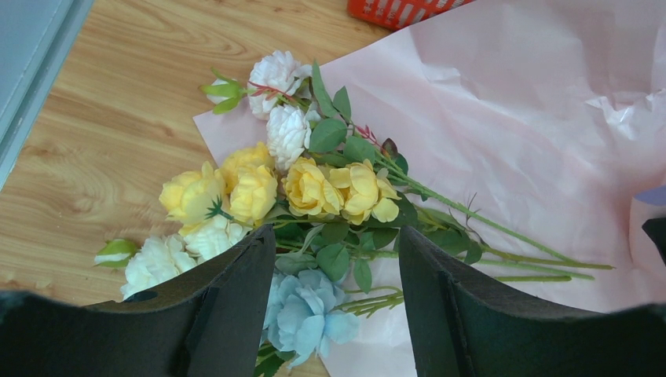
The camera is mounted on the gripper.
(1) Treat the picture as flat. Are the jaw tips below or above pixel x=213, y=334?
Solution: above
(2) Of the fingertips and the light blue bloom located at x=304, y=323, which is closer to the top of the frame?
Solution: the fingertips
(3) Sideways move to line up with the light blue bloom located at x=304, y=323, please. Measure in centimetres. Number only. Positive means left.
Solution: 2.5
